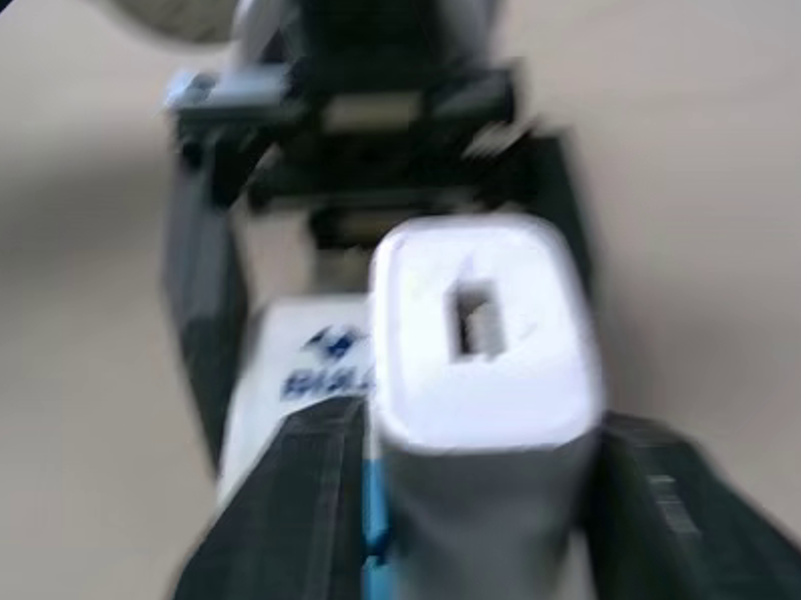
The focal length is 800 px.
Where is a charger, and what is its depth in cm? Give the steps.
Location: (486, 365)
Opposite edges: (377, 441), (594, 441)
Size in the image = 594 - 377 = 217 px
Real size: about 2.3 cm
Depth = focal length * real size / size in the image = 800 * 2.3 / 217 = 8.5 cm
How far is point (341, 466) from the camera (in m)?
0.079
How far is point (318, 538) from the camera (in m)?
0.067
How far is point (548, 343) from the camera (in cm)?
9.1
